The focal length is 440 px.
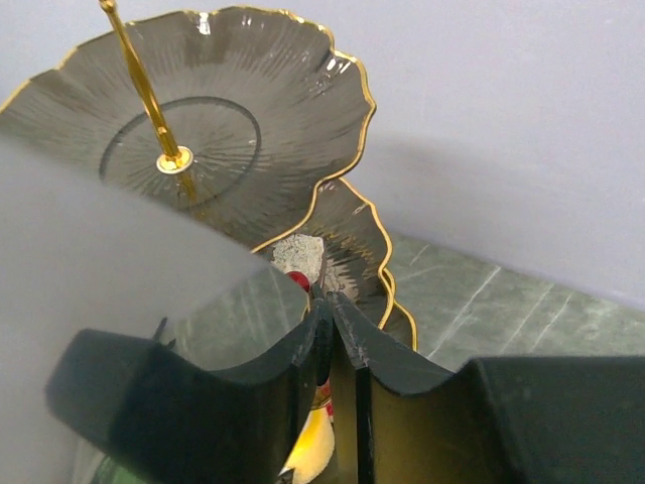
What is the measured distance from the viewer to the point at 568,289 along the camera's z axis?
1.315 feet

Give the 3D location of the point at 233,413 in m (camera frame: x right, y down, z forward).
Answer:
(-0.012, 0.023, 0.058)

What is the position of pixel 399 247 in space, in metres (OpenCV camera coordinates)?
(0.077, 0.005, 0.444)

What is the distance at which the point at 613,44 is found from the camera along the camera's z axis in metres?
0.26

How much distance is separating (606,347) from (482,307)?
98 millimetres

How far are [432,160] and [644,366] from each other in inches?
14.16

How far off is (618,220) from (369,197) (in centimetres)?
20.6

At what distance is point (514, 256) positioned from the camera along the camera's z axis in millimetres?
413

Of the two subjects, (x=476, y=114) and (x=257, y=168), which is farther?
(x=476, y=114)

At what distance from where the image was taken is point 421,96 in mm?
342

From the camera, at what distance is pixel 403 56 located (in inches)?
12.74

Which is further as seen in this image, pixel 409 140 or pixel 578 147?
pixel 409 140

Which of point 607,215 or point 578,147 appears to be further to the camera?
point 607,215

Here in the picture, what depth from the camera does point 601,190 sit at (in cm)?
33.0

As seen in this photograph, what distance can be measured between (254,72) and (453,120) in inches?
7.42

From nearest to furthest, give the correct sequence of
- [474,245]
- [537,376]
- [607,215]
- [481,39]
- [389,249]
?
1. [537,376]
2. [389,249]
3. [481,39]
4. [607,215]
5. [474,245]

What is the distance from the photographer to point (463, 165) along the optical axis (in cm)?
37.0

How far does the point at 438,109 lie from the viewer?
343mm

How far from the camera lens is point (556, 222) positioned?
14.48 inches

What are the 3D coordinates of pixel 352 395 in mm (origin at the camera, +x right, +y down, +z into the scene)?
(6, 29, 83)

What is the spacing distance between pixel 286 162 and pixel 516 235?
0.29m

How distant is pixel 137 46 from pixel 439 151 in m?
0.24

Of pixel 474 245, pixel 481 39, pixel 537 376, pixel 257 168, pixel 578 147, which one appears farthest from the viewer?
pixel 474 245
